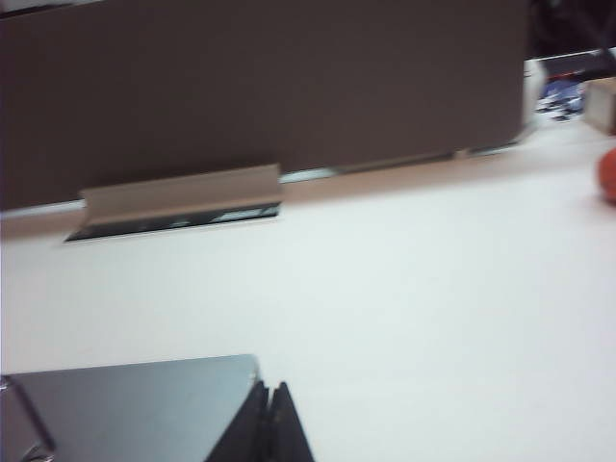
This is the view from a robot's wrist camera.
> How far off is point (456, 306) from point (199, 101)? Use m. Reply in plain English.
A string stretched from point (199, 101) to point (456, 306) would measure 0.524 m.
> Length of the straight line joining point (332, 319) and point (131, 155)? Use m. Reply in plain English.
Taking depth into account, point (332, 319) and point (131, 155) are 0.524 m apart.
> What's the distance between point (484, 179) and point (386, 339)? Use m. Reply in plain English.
The real-world distance between point (484, 179) and point (386, 339) is approximately 0.380 m.
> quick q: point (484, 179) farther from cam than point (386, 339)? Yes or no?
yes
